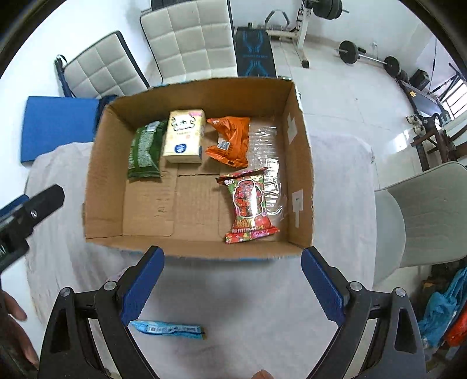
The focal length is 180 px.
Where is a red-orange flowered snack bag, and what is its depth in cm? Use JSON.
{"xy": [252, 224], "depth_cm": 27.1}
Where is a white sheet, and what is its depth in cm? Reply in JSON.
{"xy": [260, 312], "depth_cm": 27.6}
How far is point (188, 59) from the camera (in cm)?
68.1
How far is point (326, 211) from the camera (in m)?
0.300
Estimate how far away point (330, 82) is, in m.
1.192
